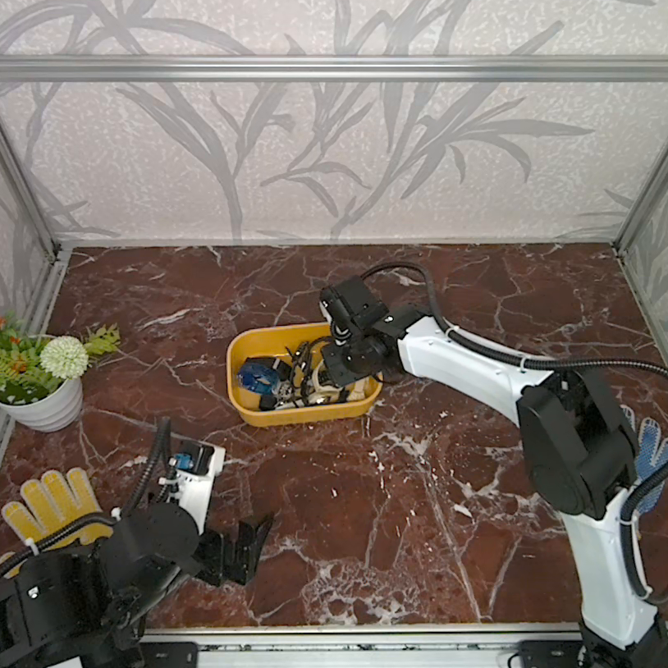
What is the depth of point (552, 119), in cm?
106.5
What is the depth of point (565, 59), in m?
0.970
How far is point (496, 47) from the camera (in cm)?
96.0
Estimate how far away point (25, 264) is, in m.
1.204
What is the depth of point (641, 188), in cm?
116.4
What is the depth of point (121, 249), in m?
1.240
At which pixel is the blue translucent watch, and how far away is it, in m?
(261, 375), 0.974 m
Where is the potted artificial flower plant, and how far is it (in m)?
(38, 384), 0.901 m
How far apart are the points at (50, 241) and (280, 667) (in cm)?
90.1
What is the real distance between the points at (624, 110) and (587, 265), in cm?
30.0
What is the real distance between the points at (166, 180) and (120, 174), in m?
0.085
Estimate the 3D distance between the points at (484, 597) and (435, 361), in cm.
37.8
